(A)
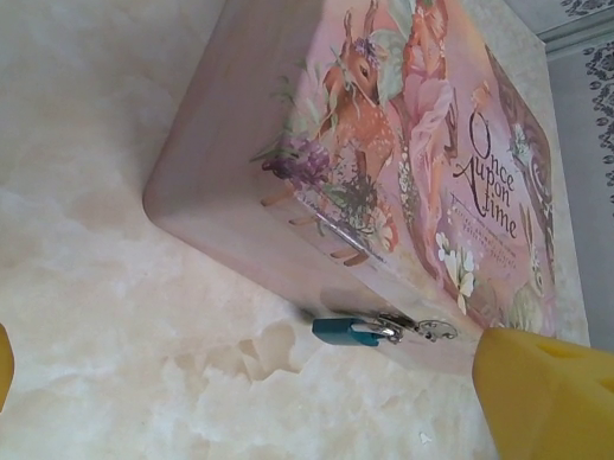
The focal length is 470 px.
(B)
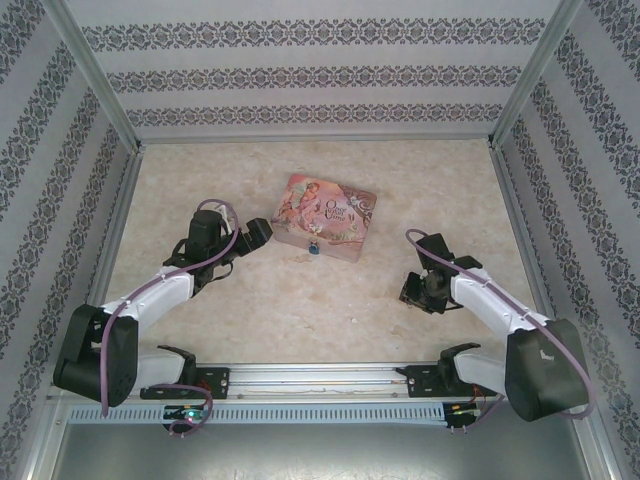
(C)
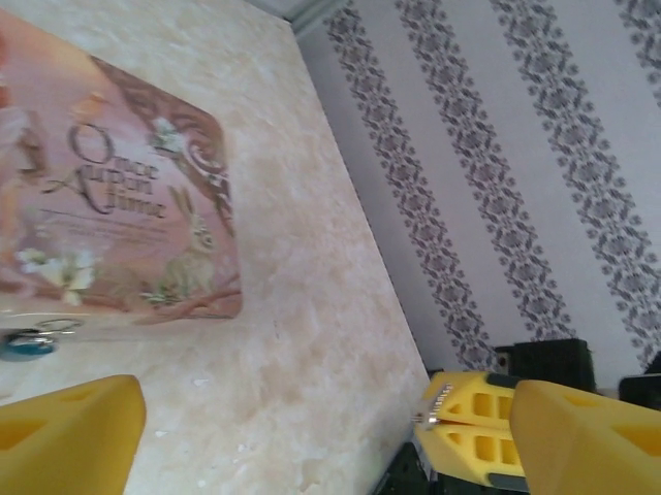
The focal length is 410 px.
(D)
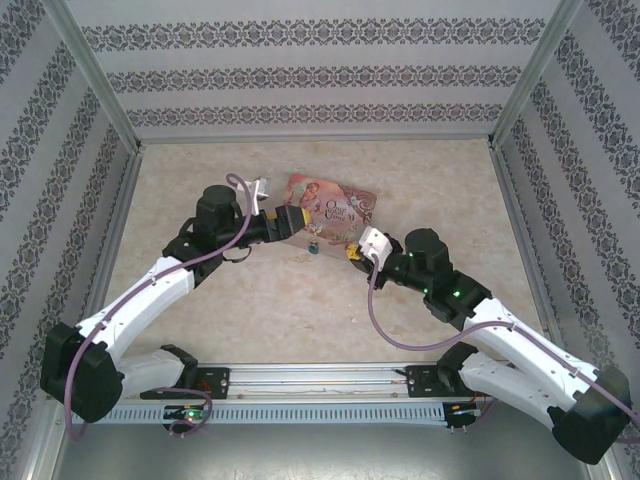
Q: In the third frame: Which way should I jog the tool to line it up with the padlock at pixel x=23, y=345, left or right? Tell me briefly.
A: From what I can see, left.
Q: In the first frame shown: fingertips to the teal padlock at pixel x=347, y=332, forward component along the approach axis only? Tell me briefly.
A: Approximately 0.102 meters.
